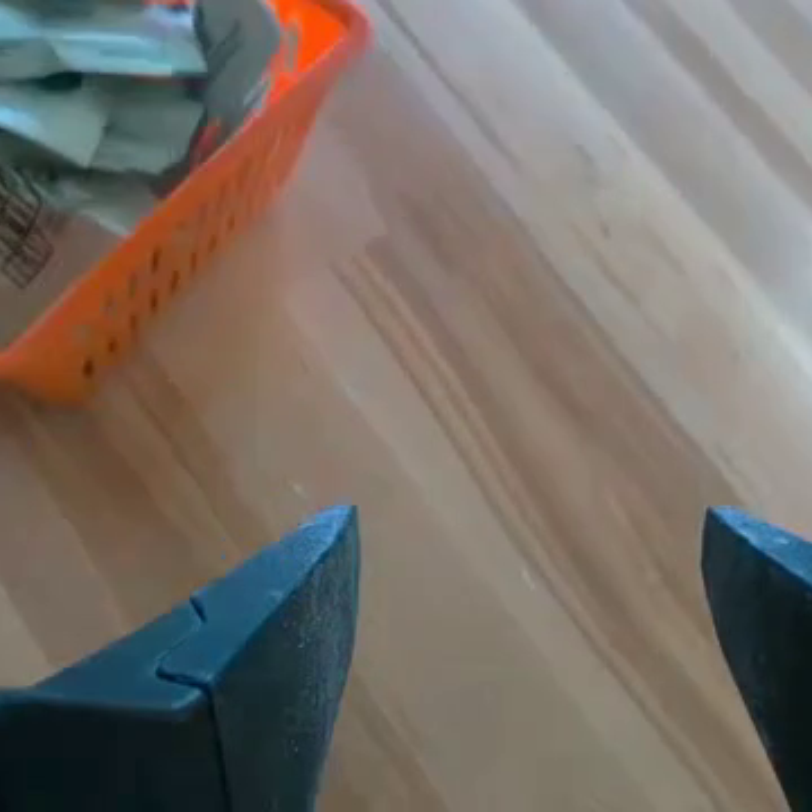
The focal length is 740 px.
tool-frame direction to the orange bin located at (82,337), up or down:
Up
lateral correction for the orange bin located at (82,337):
Left 3.3 inches
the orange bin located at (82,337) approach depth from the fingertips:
1.4 inches
